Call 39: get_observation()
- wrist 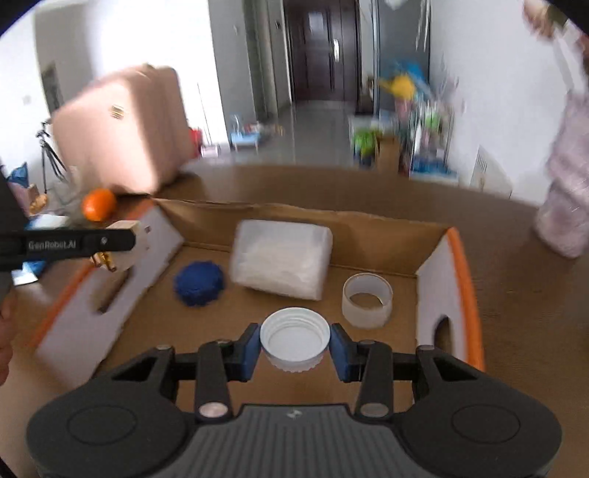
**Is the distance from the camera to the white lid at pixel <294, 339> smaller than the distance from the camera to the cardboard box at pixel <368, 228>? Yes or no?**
Yes.

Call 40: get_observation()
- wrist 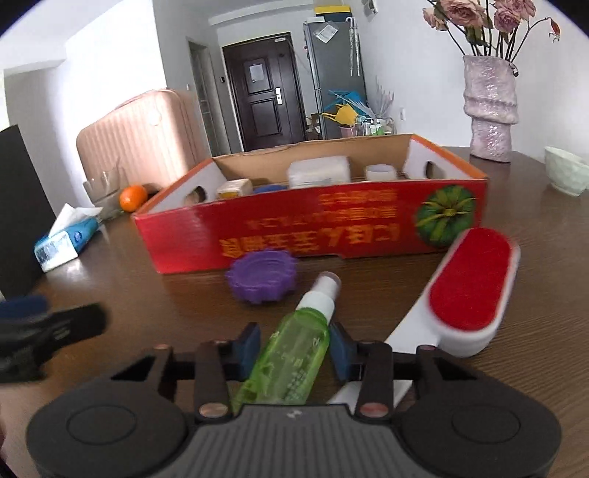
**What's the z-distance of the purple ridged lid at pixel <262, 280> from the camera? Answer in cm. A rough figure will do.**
20

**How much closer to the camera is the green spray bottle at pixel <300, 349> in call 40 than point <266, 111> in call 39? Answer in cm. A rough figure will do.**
329

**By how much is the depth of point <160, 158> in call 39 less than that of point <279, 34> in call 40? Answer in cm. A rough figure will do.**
287

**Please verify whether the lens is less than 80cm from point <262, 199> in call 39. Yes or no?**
Yes.

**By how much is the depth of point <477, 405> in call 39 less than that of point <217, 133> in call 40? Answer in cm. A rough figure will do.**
351

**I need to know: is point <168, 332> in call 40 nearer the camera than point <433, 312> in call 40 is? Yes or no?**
No.

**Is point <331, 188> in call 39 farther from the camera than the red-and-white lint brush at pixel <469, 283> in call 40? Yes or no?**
Yes.

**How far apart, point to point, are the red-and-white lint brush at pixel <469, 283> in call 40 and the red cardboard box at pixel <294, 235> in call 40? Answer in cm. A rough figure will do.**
14

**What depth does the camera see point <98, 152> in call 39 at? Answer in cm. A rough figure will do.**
38

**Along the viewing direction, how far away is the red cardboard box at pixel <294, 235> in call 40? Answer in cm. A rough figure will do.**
22

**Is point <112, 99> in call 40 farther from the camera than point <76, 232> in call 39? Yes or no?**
Yes.

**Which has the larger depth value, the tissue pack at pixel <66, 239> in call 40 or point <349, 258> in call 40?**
tissue pack at pixel <66, 239> in call 40

